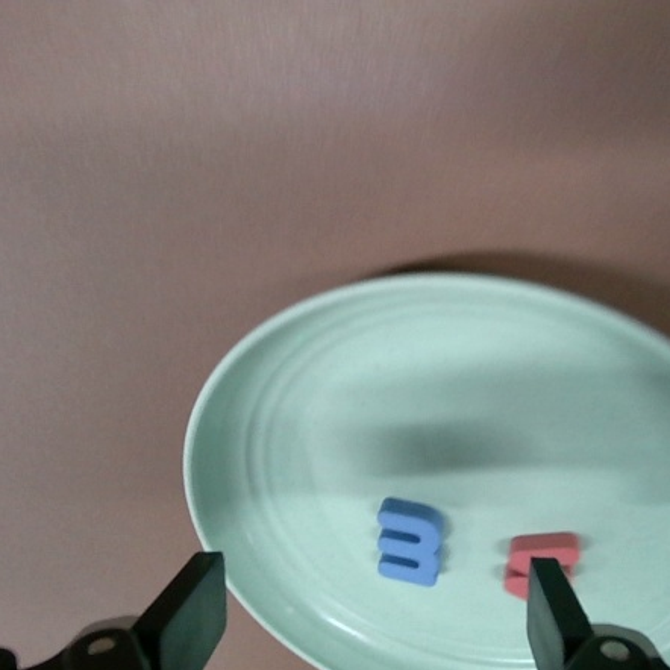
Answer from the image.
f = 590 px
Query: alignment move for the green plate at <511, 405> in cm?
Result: right 4.1 / up 4.9
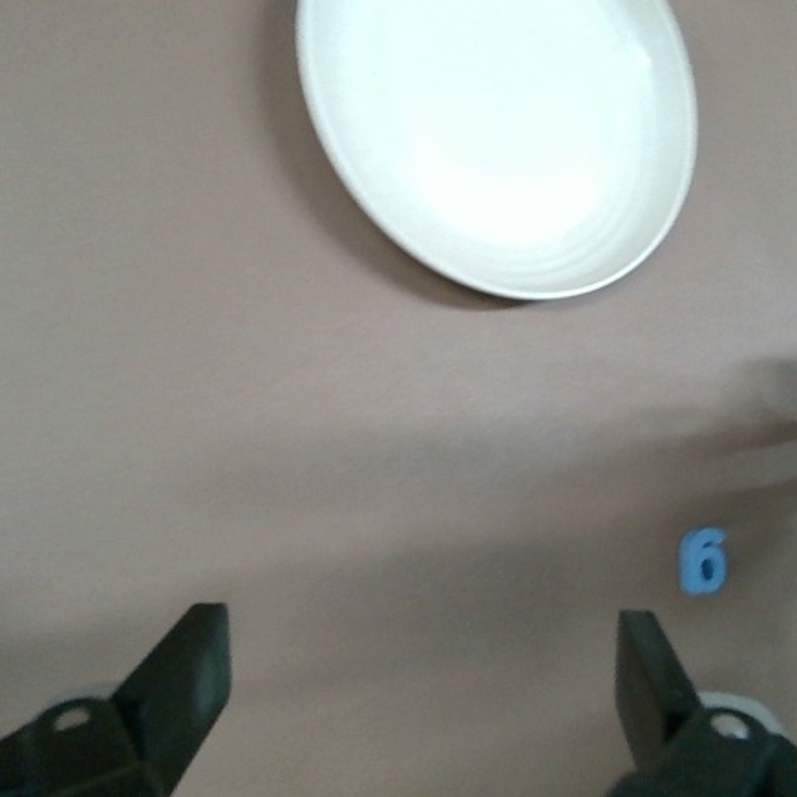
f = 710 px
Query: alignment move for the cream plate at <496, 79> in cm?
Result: right 2.3 / up 18.9
